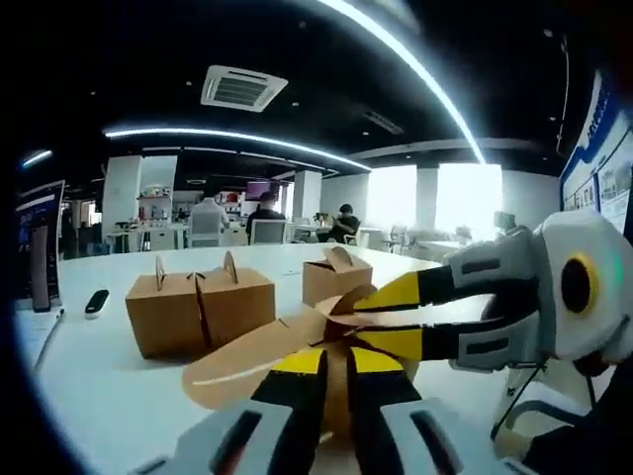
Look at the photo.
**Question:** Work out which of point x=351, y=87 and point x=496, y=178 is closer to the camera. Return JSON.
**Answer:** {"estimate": "point x=351, y=87"}

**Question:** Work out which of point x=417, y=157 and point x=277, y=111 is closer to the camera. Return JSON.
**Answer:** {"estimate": "point x=277, y=111"}

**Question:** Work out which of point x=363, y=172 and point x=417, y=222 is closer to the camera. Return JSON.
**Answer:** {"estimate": "point x=417, y=222"}

